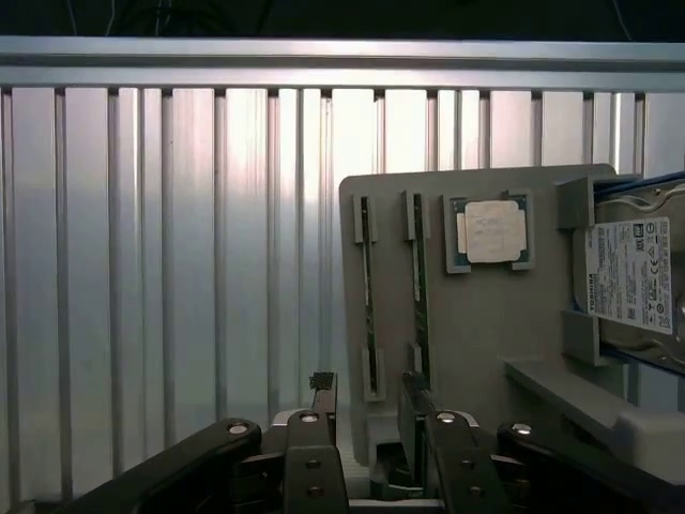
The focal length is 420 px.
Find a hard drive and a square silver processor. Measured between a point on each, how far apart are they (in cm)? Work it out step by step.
Hard drive: pixel (634, 276), depth ≈ 24.2 cm
Square silver processor: pixel (495, 230), depth ≈ 29.8 cm
Gap in the image plane ≈ 6.8 cm
Depth gap = 29.8 - 24.2 = 5.6 cm
Total distance = √(gap in the image plane² + depth gap²) = √(6.8² + 5.6²) = 8.8 cm
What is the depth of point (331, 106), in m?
0.322
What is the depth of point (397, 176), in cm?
31.1
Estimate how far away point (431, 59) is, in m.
0.318
